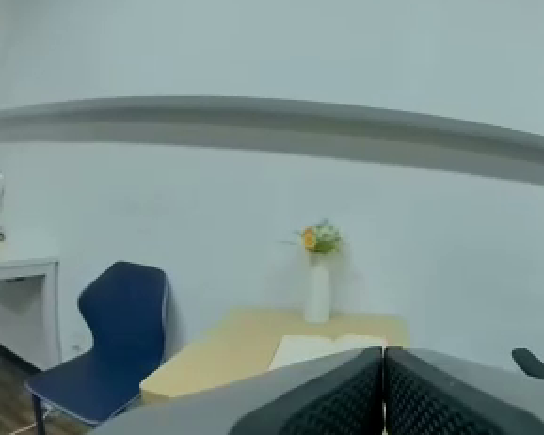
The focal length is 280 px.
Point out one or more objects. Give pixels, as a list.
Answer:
- notebook (320, 351)

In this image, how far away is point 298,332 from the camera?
0.849 metres

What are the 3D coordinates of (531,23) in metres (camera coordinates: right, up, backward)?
(0.991, 0.839, -0.690)

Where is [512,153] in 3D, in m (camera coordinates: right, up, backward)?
(0.967, 0.274, -0.864)

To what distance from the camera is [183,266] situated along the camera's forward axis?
1.218 metres

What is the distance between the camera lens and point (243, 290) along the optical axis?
3.745 feet

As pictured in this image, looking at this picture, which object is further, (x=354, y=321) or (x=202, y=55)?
(x=202, y=55)

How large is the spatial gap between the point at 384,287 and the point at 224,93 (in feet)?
3.050

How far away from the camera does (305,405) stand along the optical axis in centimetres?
6.5

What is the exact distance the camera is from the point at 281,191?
1.119 metres

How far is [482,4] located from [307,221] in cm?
115.8

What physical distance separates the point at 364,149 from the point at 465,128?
1.328 feet

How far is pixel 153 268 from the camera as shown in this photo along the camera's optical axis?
1253 millimetres

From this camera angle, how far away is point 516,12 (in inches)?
27.99

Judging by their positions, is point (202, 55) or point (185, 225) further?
point (185, 225)

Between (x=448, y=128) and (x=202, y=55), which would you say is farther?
(x=202, y=55)

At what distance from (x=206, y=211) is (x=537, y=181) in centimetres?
140.1

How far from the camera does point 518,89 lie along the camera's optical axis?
717 millimetres
